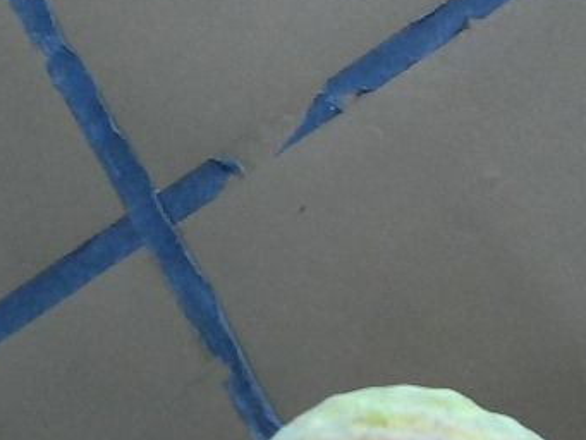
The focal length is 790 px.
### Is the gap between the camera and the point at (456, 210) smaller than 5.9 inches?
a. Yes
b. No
b

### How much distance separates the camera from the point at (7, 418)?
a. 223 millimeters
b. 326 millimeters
a

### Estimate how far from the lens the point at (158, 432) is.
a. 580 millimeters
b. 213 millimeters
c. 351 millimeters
b

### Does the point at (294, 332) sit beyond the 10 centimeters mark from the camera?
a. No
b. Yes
b

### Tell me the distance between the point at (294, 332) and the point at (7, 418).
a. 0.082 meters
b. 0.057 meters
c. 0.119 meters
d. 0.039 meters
a

